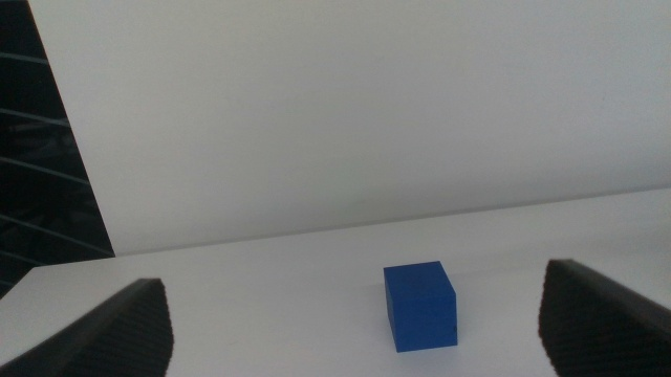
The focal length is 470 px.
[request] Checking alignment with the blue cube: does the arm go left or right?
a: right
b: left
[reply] a
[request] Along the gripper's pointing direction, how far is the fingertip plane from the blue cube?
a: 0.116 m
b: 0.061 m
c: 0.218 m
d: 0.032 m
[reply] c
